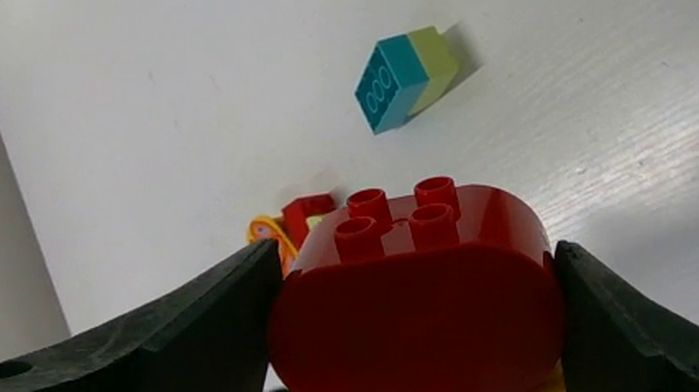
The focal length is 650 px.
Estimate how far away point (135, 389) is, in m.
0.079
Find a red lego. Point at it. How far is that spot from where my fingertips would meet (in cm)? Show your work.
Where the fingertips would meet: at (415, 260), depth ≈ 14.9 cm
Red lego: at (420, 300), depth ≈ 12.5 cm
Ahead = object depth - fingertip depth = 12.5 - 14.9 = -2.4 cm
Right of the fingertips ≈ 0.2 cm
Down from the fingertips ≈ 0.5 cm
Distance = √(ahead² + right² + down²) = √((-2.4)² + 0.2² + 0.5²) = 2.5 cm
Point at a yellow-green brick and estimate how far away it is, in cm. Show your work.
Position in the image: (438, 63)
Edge pixels: (432, 27), (434, 100)
Apparent size = √((434 - 432)² + (100 - 27)²) = 73 px
Real size ≈ 4.4 cm
Distance = focal length · real size / apparent size = 650 · 4.4 / 73 = 39.2 cm
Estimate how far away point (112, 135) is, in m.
0.612
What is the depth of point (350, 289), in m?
0.125
